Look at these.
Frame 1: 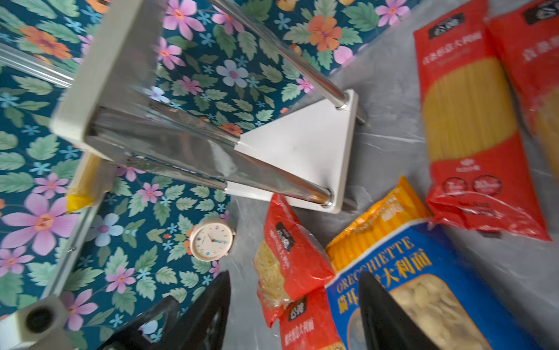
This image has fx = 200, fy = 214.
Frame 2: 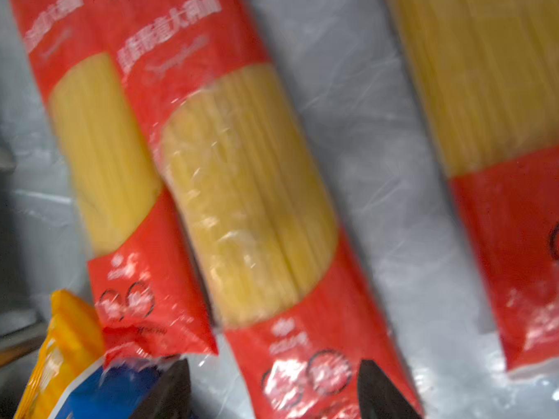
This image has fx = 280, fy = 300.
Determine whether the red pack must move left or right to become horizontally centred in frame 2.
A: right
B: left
B

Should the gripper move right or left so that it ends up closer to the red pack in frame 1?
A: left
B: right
B

